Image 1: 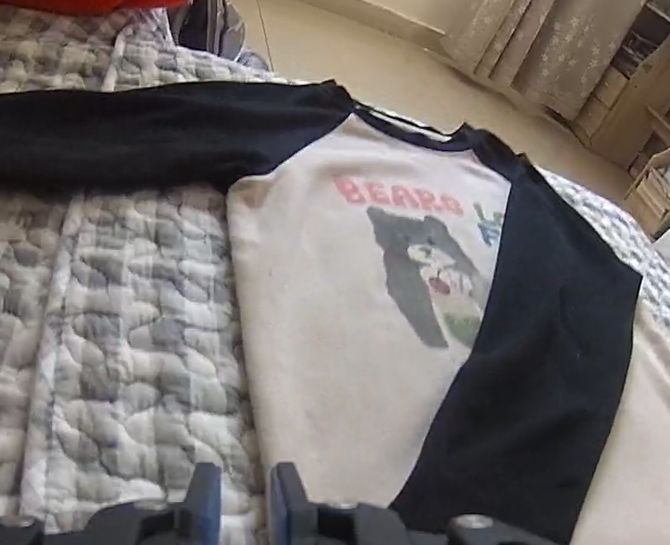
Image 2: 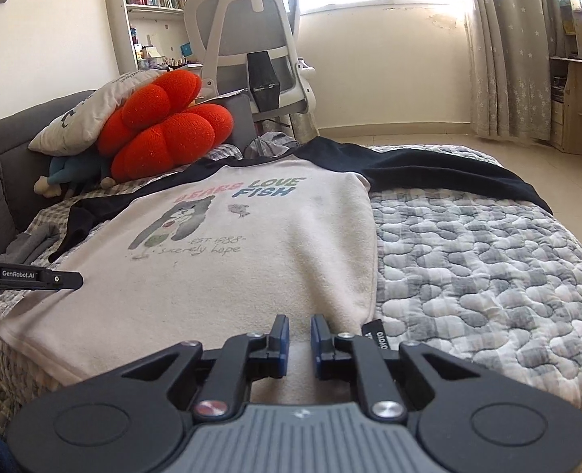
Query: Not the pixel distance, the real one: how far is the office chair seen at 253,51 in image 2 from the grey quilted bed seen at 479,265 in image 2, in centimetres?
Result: 118.3 cm
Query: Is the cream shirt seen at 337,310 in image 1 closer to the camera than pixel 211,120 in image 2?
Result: yep
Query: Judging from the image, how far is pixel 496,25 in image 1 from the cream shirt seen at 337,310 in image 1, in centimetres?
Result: 221.5 cm
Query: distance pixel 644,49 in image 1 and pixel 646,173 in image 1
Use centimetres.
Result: 57.4 cm
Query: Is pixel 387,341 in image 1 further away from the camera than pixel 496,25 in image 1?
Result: nope
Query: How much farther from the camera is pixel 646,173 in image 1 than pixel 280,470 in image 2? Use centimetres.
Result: 213.1 cm
